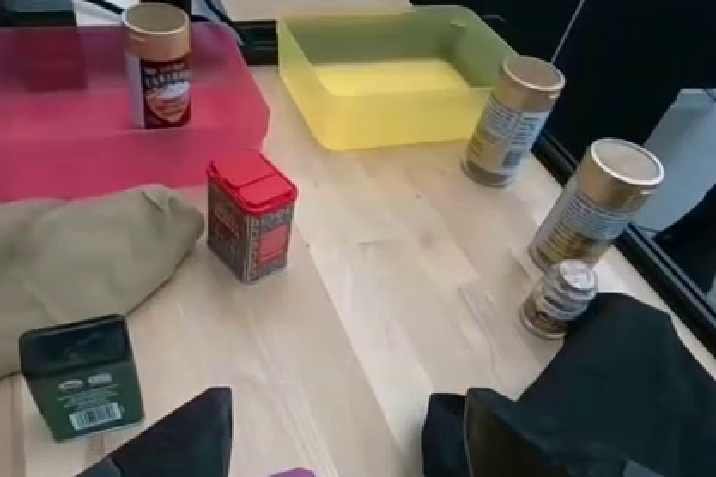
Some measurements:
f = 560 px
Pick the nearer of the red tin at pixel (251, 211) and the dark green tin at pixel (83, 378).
the dark green tin
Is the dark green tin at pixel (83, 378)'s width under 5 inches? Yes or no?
yes
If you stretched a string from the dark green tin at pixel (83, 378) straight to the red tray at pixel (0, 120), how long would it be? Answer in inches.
14.3 inches
